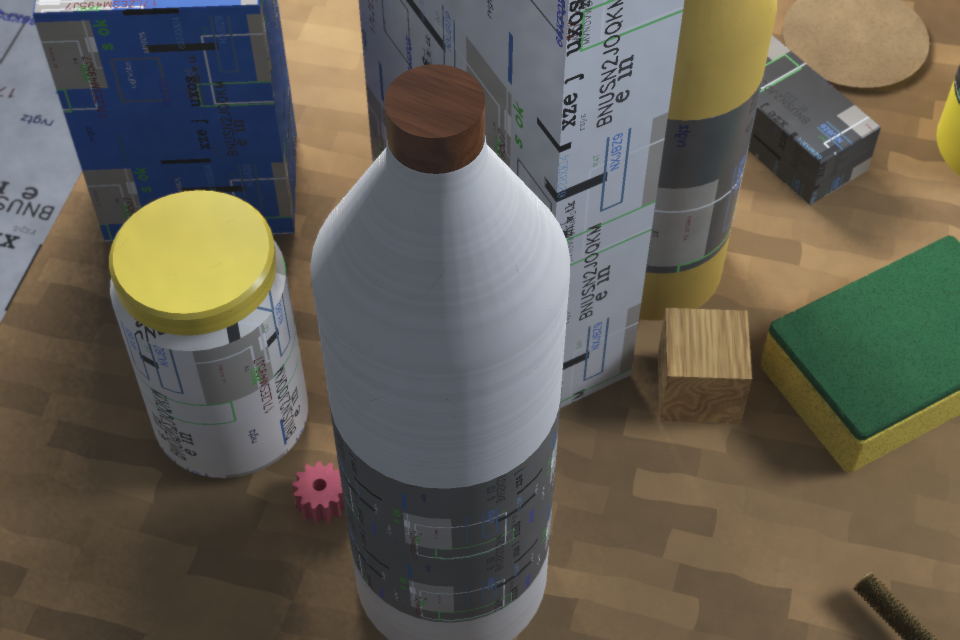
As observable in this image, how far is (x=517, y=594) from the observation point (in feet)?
2.157

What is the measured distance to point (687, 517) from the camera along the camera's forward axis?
0.728 m

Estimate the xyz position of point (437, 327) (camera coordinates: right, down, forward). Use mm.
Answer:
(-14, 2, 491)

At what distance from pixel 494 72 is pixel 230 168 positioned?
0.661 feet

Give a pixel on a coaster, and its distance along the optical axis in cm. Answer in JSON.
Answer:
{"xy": [857, 41], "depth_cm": 90.6}

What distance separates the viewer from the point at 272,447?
28.67 inches

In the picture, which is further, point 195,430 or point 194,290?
point 195,430

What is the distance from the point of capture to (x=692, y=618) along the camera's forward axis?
27.50 inches

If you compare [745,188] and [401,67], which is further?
[745,188]

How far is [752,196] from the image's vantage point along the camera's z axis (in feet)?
2.765

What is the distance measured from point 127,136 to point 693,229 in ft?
0.917

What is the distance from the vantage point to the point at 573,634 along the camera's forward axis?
694 mm

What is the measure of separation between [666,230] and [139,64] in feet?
0.850

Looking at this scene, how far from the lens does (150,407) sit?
709 millimetres

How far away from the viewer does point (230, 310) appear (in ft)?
2.094

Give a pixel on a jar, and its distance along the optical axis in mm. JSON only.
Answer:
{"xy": [210, 332], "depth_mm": 644}

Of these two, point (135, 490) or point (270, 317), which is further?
point (135, 490)

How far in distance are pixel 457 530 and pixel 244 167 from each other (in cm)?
27.3

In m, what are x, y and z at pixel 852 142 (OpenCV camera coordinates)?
(0.197, -0.094, 0.818)
